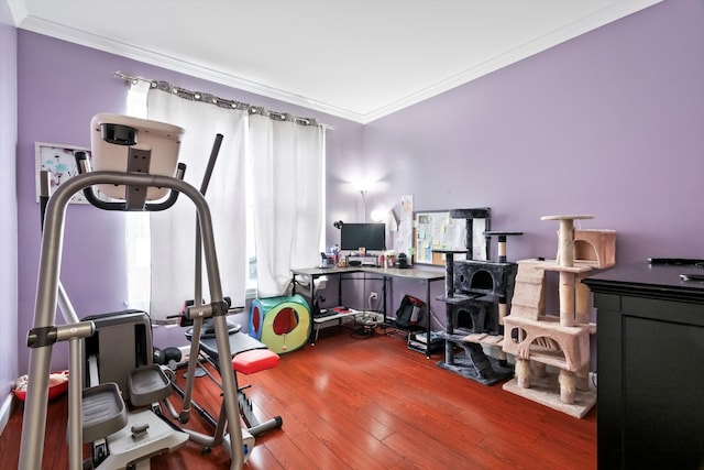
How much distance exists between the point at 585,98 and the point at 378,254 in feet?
7.86

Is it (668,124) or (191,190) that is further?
(668,124)

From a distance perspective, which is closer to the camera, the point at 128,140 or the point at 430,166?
the point at 128,140

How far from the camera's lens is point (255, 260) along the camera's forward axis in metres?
3.39

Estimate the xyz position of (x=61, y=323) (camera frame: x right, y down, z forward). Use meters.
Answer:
(-2.11, 0.64, 2.33)

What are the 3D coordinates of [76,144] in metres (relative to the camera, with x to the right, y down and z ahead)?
(-2.08, -0.68, 2.43)

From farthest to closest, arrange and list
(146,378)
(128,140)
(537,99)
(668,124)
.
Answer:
(537,99) → (668,124) → (146,378) → (128,140)

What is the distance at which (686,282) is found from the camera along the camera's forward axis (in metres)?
1.01

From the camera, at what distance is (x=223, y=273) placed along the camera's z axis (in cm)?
308

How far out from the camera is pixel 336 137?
4023 mm

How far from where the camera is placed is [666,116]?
6.67ft

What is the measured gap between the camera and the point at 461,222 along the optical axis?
3162 millimetres

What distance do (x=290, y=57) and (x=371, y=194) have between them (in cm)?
186

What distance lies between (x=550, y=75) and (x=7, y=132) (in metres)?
3.80

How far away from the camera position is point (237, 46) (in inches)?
104

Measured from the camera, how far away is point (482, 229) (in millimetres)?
2977

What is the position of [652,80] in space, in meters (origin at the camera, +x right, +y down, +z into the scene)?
(1.94, -0.99, 2.08)

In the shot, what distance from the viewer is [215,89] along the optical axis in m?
3.11

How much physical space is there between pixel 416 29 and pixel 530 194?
1.59m

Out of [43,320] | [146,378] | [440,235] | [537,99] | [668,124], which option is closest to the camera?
[43,320]

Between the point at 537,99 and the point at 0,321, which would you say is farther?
the point at 537,99

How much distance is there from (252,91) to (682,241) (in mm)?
3674

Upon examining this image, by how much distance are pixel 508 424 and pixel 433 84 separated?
3013 millimetres
